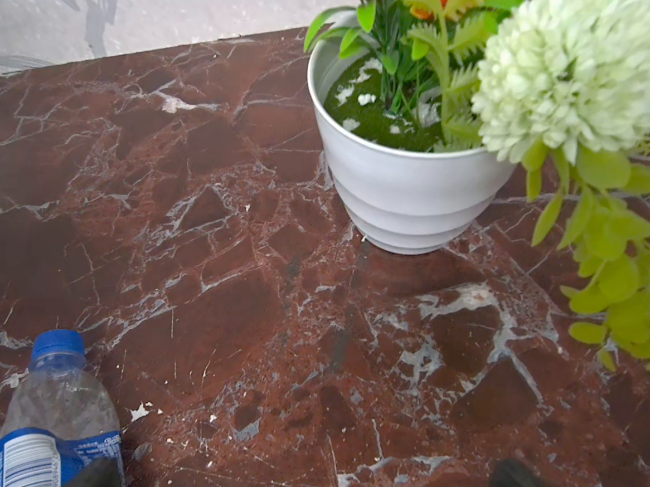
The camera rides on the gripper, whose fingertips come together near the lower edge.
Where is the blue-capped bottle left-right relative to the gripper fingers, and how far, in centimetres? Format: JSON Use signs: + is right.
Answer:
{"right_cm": -13.5}
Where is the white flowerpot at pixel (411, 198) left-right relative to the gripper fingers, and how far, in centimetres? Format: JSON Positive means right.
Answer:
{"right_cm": 6.1}
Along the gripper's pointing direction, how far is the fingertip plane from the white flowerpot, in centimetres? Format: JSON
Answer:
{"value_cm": 12.8}
